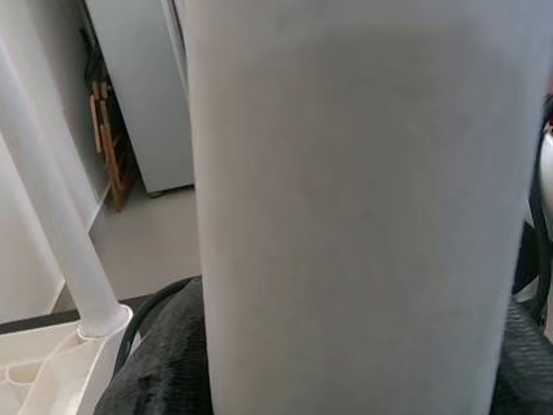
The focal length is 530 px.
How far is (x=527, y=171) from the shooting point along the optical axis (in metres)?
0.060

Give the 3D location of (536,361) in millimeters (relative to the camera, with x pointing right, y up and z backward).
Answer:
(31, -18, -61)

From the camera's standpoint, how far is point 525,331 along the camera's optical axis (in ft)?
0.216

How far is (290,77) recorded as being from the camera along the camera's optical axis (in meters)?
0.057

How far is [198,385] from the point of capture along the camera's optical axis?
0.202 feet

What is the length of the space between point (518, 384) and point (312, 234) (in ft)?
0.097

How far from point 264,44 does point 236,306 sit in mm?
28

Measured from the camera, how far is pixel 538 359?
0.201ft

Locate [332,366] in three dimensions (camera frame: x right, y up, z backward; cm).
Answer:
(0.6, -1.6, -5.3)

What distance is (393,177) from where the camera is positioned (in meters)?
0.056

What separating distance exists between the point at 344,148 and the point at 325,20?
0.013 m

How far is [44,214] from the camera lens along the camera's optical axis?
0.560 meters

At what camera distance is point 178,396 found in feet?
0.195

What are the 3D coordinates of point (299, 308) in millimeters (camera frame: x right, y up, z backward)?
(2, -10, -53)

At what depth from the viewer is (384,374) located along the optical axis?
0.053m

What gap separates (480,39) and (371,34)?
1.1cm
